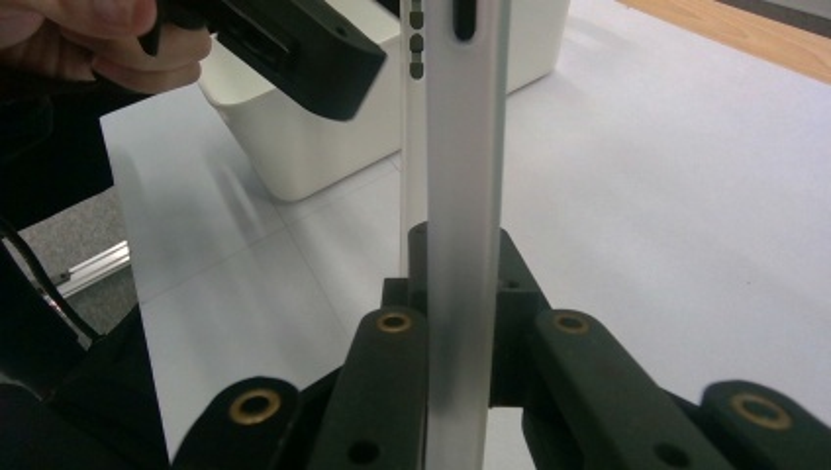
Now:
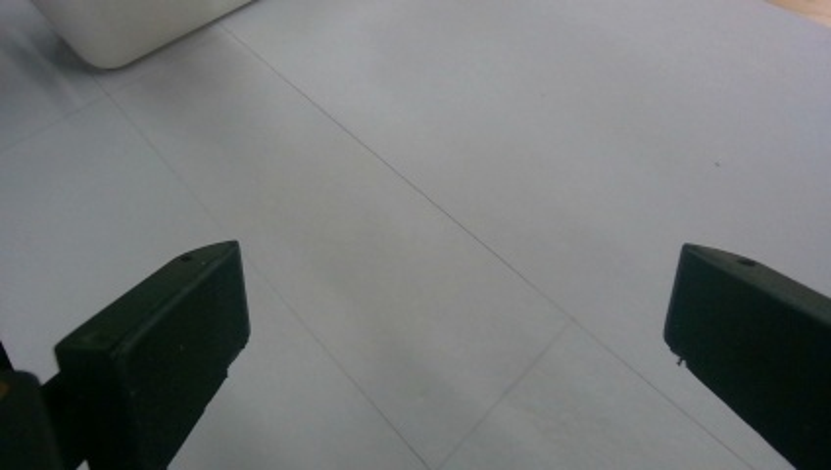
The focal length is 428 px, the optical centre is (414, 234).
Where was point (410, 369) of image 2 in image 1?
out of view
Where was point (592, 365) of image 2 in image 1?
out of view
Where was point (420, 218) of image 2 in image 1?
hidden
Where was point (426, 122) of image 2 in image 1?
[604, 300]
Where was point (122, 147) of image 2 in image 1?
[294, 286]
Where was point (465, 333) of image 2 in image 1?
out of view
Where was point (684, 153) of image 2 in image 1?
out of view
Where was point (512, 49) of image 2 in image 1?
[704, 217]
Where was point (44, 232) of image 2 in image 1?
[220, 369]
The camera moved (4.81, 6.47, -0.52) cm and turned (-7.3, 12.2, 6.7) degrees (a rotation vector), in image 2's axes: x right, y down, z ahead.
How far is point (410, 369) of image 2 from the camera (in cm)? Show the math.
Same point in image 1: out of view, so can't triangulate
Depth ≈ 19.2 cm
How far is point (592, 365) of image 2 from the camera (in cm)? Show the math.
Same point in image 1: out of view, so can't triangulate
Depth ≈ 19.0 cm
